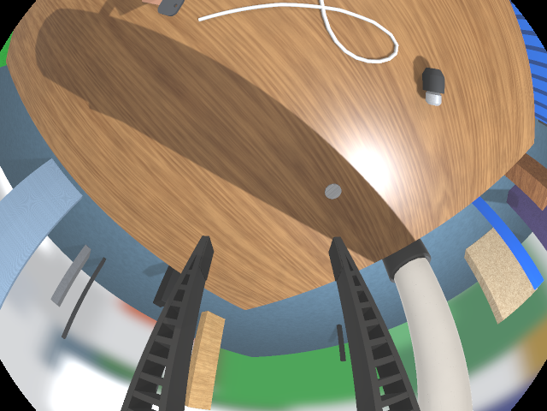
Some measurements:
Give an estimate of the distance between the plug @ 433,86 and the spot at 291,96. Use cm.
14.2 cm
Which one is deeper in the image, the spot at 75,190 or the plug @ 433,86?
the spot at 75,190
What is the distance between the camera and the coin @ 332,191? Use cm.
21.4 cm
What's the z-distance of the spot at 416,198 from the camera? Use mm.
214 mm
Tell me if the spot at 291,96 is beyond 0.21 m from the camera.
no
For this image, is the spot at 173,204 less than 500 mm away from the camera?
yes
